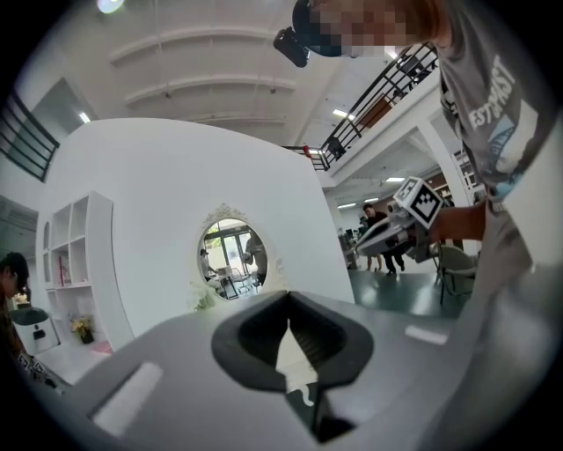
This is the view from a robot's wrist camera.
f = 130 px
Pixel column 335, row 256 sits 44.9 inches from the camera.
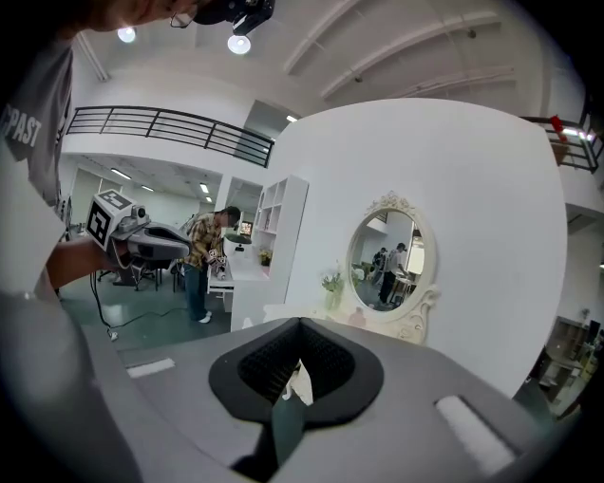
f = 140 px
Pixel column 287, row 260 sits 63.1 inches from the camera.
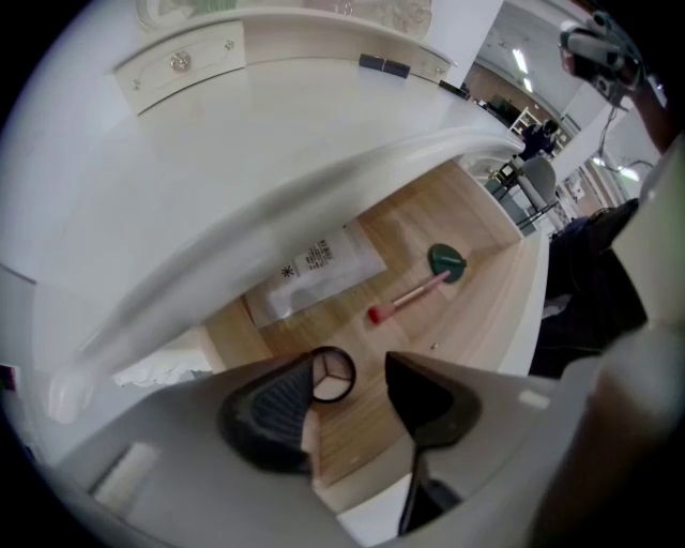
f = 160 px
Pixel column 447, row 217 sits 8.6 inches from the camera.
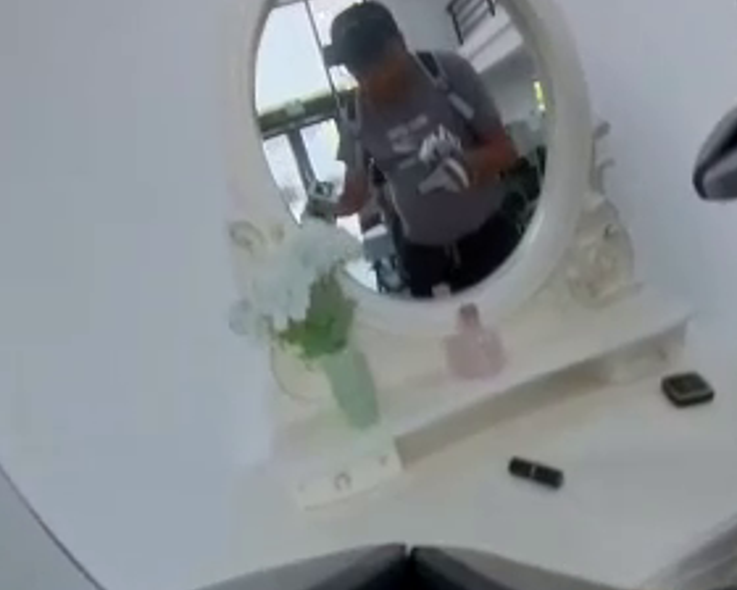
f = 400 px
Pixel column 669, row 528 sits 12.8 inches from the camera.
